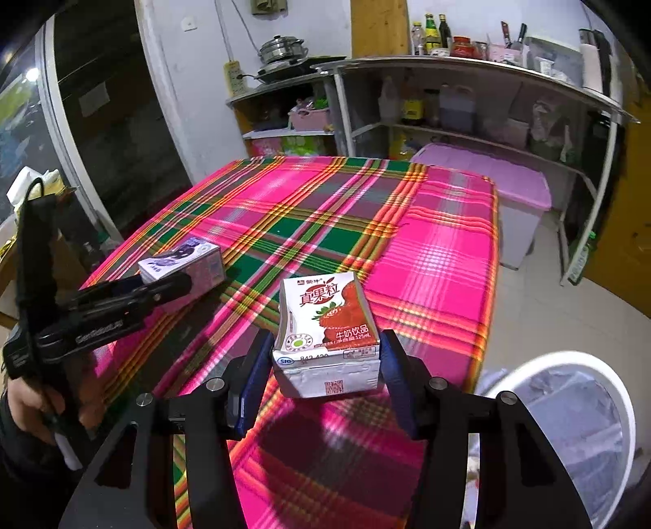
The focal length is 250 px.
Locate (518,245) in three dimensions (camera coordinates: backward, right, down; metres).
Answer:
(-0.677, 0.680, -0.098)

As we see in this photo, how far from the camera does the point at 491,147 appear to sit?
2.556ft

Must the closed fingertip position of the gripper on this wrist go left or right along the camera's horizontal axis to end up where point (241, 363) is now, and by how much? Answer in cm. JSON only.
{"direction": "left", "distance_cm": 3.2}

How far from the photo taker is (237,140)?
1.263 m

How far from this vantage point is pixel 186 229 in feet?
1.144

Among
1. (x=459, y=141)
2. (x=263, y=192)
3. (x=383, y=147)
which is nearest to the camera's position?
(x=263, y=192)

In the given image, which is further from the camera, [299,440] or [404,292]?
[404,292]

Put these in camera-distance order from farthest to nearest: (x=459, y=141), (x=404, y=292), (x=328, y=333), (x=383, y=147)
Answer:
(x=383, y=147) → (x=459, y=141) → (x=404, y=292) → (x=328, y=333)

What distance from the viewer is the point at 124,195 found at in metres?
2.135

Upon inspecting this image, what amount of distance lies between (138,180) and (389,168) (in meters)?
3.121

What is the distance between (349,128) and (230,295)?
93.1 centimetres

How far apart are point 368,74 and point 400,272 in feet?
3.760

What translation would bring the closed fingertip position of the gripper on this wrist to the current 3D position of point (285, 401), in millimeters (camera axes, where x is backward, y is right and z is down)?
(-16, -26, 46)

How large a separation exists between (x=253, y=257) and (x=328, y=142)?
38.53 inches

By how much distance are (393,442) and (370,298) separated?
10.8 cm

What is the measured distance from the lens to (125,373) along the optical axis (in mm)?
174

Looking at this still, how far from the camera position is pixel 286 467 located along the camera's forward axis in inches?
4.44

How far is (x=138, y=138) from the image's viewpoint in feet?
6.611

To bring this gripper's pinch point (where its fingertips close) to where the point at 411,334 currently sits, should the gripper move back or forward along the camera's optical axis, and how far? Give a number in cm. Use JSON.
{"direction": "forward", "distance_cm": 3.4}

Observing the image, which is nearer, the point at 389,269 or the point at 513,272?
the point at 389,269

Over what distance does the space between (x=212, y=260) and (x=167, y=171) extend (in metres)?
3.178

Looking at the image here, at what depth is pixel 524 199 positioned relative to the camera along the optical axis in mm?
554

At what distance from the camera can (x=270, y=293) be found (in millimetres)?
218

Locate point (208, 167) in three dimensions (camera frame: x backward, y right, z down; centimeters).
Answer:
(-122.6, -65.4, -60.4)

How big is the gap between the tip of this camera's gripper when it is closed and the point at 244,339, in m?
0.087

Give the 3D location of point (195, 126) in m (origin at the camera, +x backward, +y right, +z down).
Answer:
(-1.056, -0.694, -0.796)
